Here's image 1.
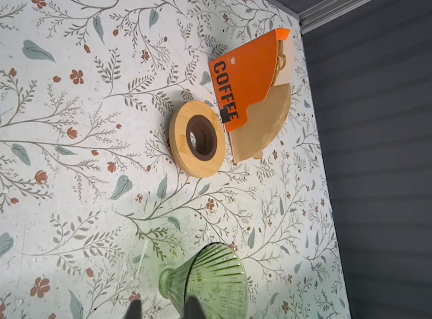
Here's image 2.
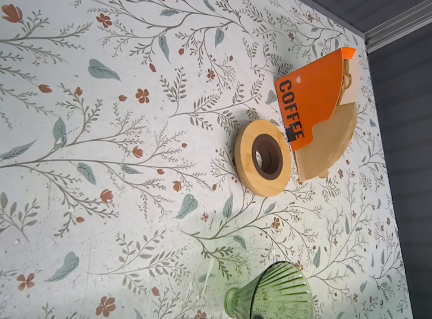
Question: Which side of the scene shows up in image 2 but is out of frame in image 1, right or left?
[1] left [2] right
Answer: 1

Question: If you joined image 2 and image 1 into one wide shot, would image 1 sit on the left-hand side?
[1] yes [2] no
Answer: 2

